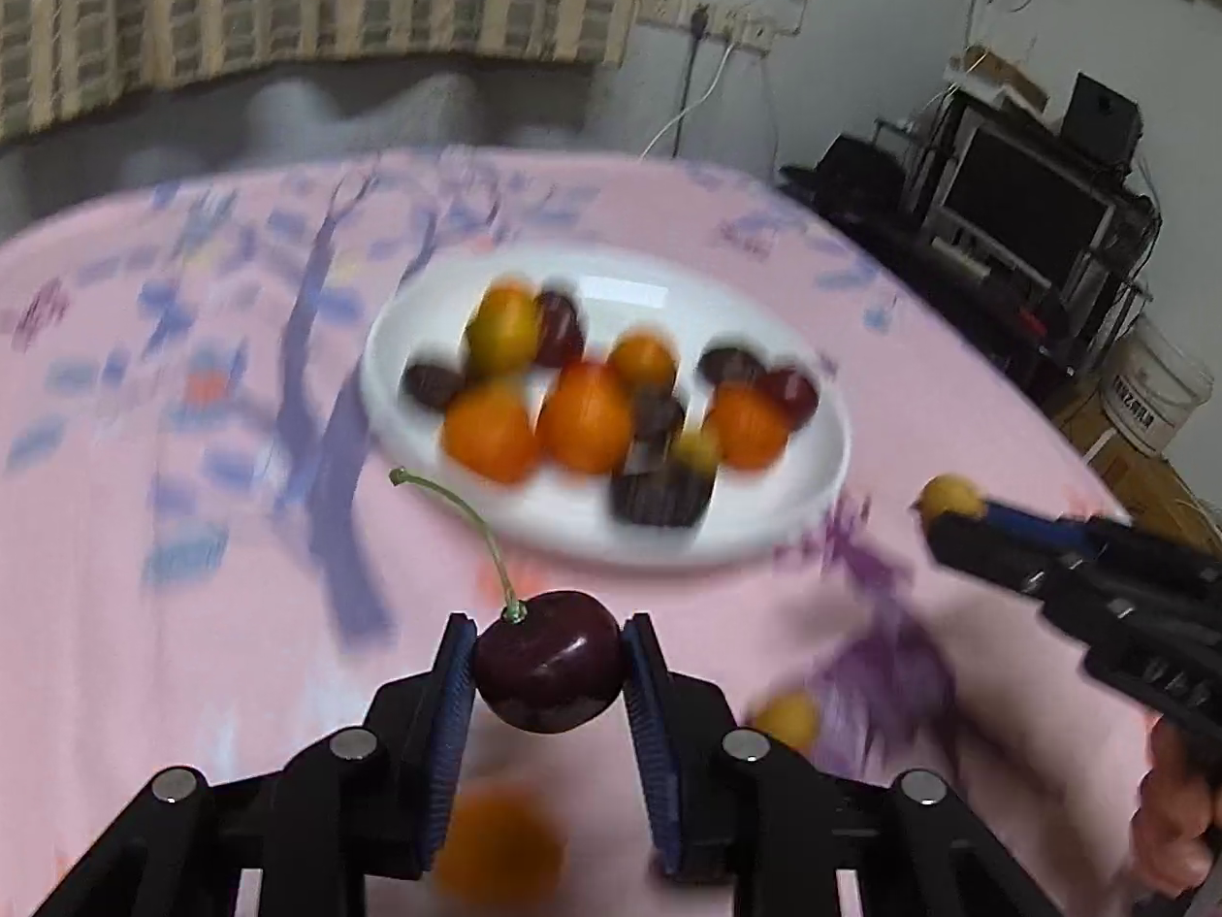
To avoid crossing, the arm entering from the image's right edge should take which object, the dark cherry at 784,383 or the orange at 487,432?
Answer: The dark cherry
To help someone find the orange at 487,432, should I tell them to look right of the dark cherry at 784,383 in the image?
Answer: No
